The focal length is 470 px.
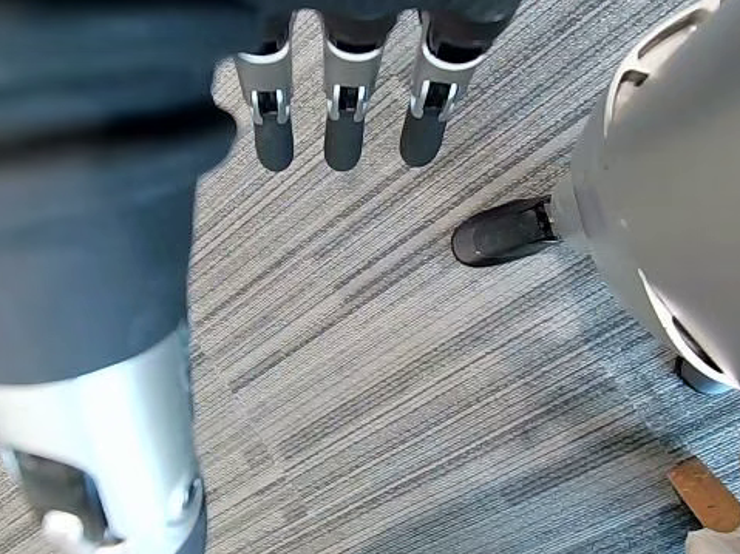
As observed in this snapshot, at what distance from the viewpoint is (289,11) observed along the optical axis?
68mm

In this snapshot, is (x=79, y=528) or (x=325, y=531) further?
(x=325, y=531)

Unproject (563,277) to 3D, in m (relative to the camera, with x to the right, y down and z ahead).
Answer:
(0.216, 0.000, 0.560)

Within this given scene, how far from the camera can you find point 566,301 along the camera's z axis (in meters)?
0.565

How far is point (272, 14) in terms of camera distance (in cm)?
6.7

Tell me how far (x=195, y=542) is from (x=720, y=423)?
2.096 feet

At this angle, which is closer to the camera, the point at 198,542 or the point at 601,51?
the point at 198,542

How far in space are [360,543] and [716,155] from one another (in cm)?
63.0

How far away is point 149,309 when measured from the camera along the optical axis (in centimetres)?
6.1

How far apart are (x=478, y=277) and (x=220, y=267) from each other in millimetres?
331

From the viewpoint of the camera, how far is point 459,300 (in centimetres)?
57.4

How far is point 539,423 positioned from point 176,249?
59.7 centimetres

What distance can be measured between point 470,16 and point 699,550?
1.570 feet

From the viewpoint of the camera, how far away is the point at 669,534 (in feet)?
1.883

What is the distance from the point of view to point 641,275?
18.7 centimetres

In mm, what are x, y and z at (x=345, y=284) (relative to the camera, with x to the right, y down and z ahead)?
(-32, 10, 587)

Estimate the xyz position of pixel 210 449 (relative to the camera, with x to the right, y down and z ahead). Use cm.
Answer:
(-22.7, 24.8, 64.3)

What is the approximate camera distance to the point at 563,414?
582 mm

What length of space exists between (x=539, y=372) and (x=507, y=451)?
0.342ft

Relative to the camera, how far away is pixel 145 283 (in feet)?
0.194

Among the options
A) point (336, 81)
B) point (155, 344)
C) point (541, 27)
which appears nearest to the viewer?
point (155, 344)

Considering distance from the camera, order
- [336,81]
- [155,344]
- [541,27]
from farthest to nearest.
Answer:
[541,27]
[336,81]
[155,344]

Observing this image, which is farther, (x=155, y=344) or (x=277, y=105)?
(x=277, y=105)
